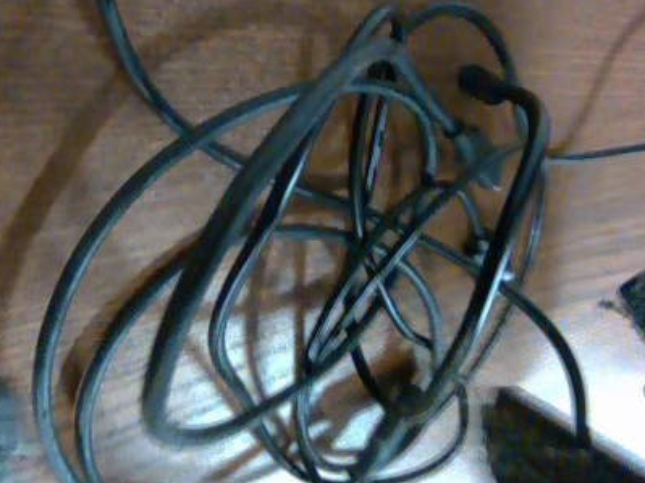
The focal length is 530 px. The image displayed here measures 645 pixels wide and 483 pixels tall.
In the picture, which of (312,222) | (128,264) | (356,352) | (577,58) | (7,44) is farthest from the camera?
(577,58)

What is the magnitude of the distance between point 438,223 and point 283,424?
0.083m

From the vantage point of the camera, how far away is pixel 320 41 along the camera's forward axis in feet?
0.440

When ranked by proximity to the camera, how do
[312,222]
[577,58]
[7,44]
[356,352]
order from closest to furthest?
[7,44]
[312,222]
[356,352]
[577,58]

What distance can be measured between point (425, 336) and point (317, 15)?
0.116m

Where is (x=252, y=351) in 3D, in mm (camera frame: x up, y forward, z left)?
(-31, 149, 20)

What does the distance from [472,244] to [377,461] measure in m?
0.085

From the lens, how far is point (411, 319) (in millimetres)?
188

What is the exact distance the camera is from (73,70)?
0.100m

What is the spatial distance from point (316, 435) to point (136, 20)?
136 mm

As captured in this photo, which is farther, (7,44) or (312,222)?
(312,222)

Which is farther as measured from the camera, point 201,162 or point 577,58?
point 577,58

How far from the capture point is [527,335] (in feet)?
0.783

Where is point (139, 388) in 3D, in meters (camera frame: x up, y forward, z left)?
(-0.038, 0.130, 0.047)

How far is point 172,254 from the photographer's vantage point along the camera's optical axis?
0.412ft

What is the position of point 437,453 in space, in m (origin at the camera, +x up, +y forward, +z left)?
(-0.086, 0.222, -0.046)

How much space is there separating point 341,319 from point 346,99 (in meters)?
0.064

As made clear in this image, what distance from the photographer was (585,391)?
28.6 cm

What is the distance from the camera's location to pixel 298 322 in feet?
0.514

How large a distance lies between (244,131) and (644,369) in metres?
0.304

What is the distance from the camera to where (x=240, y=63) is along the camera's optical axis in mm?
122

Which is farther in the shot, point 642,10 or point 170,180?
point 642,10

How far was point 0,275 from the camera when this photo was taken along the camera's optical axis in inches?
4.04
